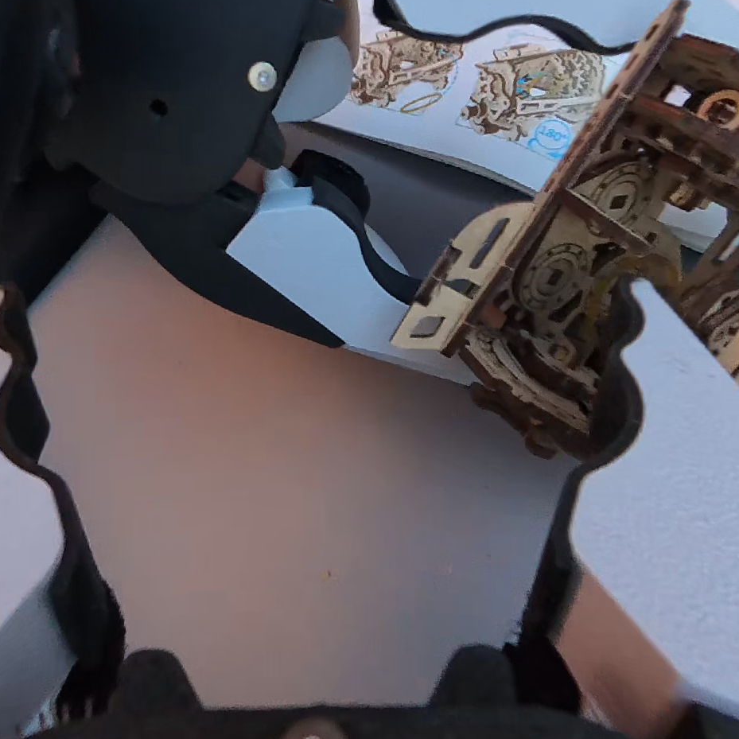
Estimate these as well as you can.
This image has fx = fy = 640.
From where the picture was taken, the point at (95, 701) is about 8.1 inches away.
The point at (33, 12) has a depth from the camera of 2.2 inches.
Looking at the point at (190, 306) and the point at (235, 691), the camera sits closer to the point at (235, 691).
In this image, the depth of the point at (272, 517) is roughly 8.3 inches.
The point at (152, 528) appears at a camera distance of 8.8 inches.
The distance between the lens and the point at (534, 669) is 7.1 inches.
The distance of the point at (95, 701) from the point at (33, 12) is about 8.3 inches.
